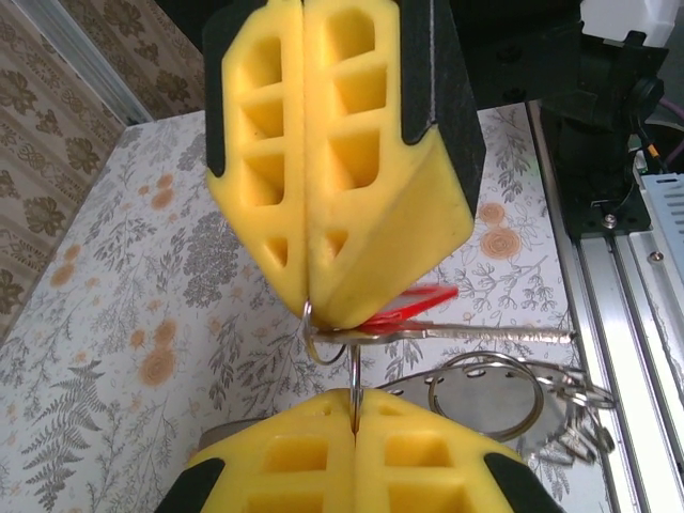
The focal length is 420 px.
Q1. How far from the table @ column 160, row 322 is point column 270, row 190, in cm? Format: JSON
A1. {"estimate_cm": 47.4}

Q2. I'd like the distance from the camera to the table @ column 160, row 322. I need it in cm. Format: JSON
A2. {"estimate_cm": 50.6}

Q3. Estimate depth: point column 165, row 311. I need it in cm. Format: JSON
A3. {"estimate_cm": 51.4}

